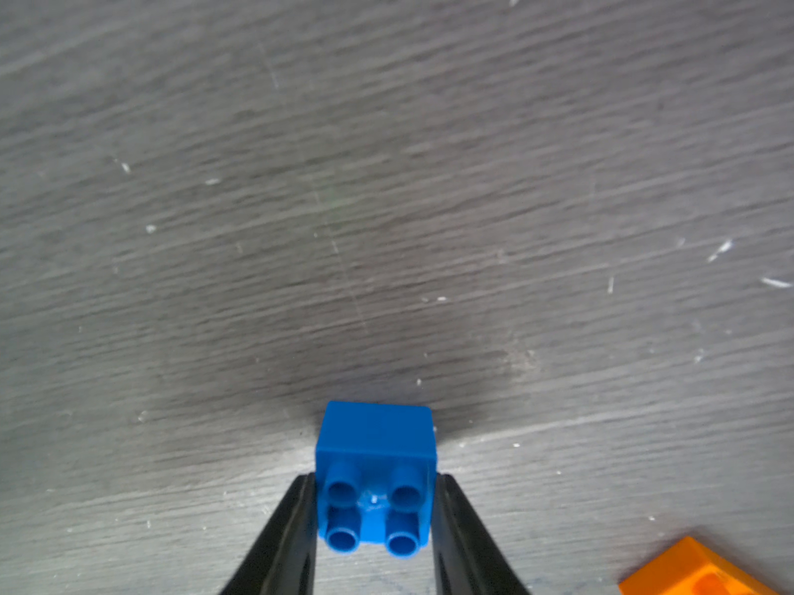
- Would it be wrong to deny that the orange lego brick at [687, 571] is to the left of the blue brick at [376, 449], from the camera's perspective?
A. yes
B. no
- B.
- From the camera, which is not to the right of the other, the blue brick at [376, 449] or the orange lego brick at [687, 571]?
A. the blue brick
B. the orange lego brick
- A.
